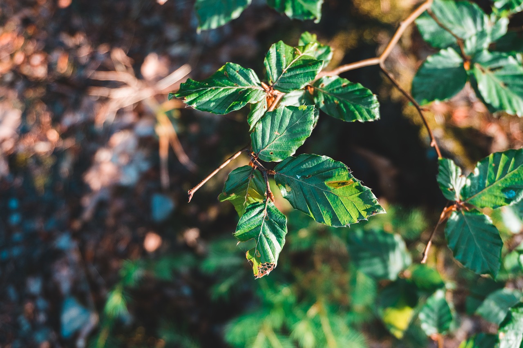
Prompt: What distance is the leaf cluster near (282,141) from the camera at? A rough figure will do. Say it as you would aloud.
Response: One hundred ninety-one millimetres.

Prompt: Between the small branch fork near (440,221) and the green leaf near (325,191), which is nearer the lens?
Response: The green leaf.

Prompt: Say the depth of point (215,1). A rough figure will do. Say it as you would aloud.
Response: Two hundred seventy-three millimetres.

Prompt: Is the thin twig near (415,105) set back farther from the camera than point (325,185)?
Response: Yes.

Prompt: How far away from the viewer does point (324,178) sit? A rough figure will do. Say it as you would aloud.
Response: One hundred eighty-nine millimetres.

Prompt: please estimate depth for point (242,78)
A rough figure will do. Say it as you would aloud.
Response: One hundred ninety-nine millimetres.

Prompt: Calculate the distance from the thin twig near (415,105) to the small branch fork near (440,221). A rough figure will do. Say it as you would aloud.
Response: Eighty-three millimetres.

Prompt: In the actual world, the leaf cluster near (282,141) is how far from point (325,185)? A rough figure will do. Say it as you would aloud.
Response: Thirty-two millimetres.

